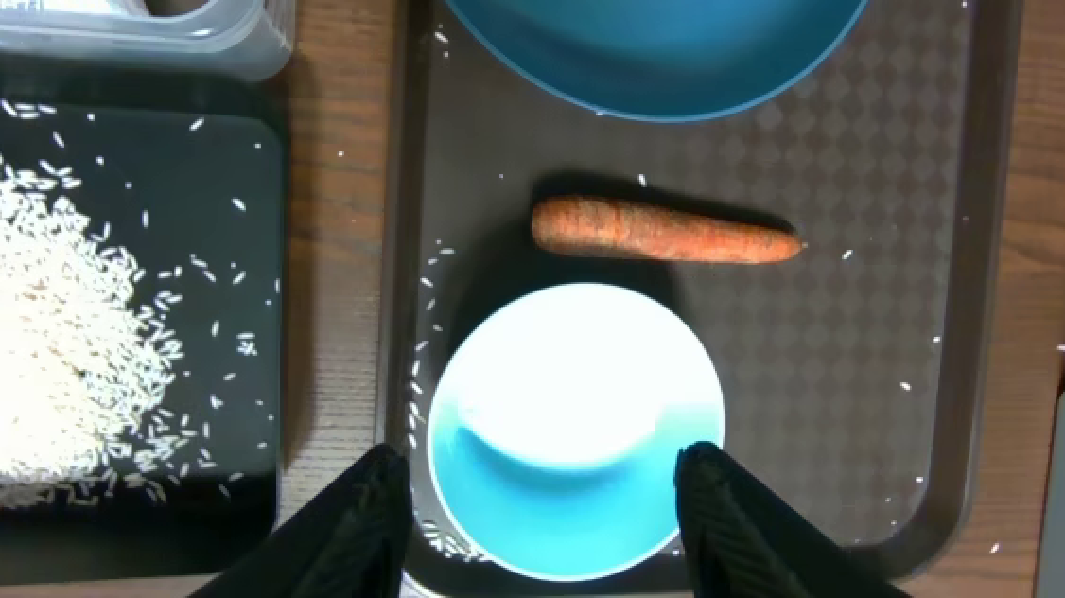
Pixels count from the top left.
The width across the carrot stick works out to 2.2 cm.
